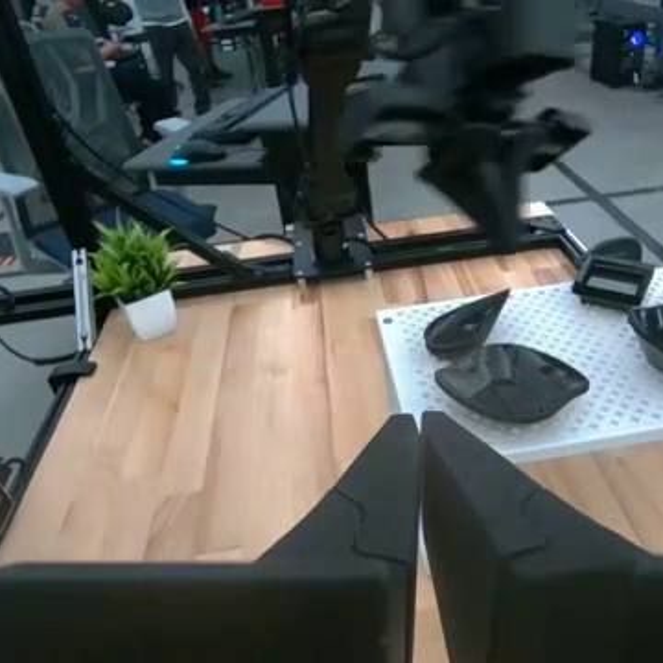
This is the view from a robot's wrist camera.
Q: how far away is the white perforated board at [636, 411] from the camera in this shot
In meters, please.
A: approximately 0.446 meters
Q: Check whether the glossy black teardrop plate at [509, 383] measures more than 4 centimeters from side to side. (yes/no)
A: yes
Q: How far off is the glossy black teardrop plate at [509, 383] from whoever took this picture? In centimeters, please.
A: approximately 44.4 centimeters
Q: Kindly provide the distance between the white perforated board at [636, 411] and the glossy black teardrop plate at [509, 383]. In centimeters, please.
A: approximately 9.8 centimeters
